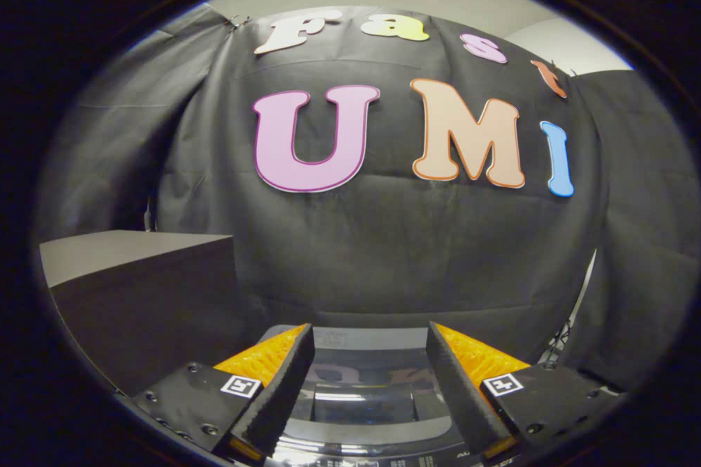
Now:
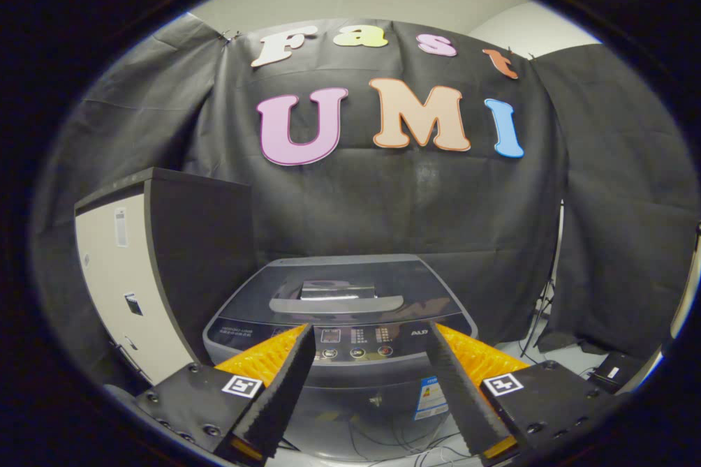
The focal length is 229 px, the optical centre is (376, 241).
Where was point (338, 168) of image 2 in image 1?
[358, 202]
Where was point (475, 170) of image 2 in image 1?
[525, 213]
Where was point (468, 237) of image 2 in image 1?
[505, 293]
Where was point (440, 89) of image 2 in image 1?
[495, 102]
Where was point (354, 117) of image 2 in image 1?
[385, 130]
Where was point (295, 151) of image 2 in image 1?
[301, 171]
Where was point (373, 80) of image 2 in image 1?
[415, 81]
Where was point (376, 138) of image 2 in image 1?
[416, 165]
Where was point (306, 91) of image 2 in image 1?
[322, 88]
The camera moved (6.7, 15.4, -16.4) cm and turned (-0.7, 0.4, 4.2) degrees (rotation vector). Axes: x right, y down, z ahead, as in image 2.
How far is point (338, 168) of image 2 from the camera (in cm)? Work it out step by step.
Match in image 1: (358, 202)
Lens distortion: too large to triangulate
Depth by eye ≈ 66.5 cm
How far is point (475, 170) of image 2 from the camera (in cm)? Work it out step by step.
Match in image 1: (525, 213)
Lens distortion: too large to triangulate
Depth by eye ≈ 70.9 cm
